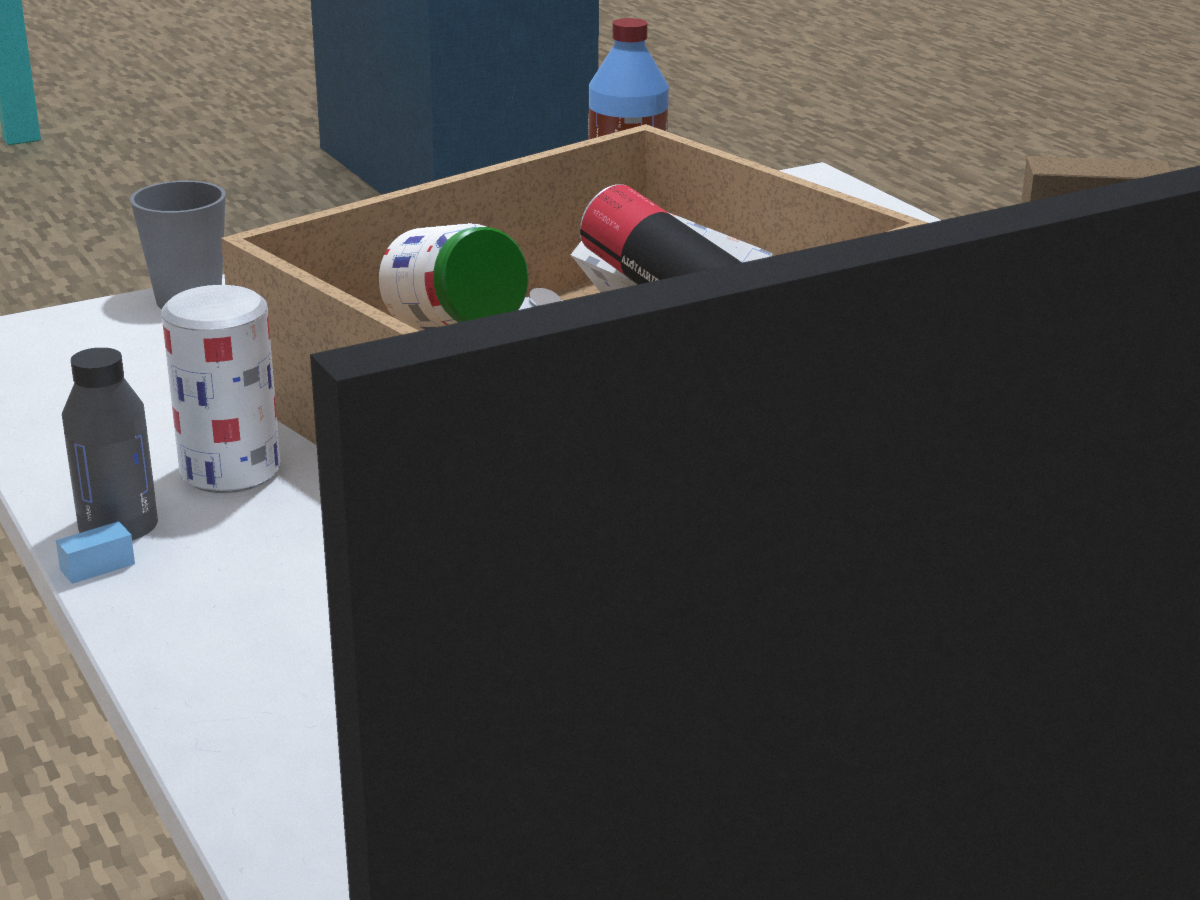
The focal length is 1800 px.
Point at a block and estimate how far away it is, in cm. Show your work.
Pixel: (95, 552)
Edges: (59, 563), (131, 541)
Apparent span = √((131 - 59)² + (563 - 541)²) = 75 px
True span ≈ 4.3 cm
Distance = focal length · true span / apparent span = 1800 · 4.3 / 75 = 103.2 cm
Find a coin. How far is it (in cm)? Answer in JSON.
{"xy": [543, 296], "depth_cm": 136.0}
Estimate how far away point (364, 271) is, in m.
1.328
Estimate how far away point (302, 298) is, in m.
1.186
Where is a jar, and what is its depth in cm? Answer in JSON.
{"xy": [452, 275], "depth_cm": 119.7}
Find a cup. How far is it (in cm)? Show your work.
Pixel: (180, 235)
Edges: (143, 249), (223, 229)
Apparent span = √((223 - 143)² + (249 - 229)²) = 82 px
True span ≈ 6.3 cm
Distance = focal length · true span / apparent span = 1800 · 6.3 / 82 = 138.3 cm
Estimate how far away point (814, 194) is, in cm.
134.8
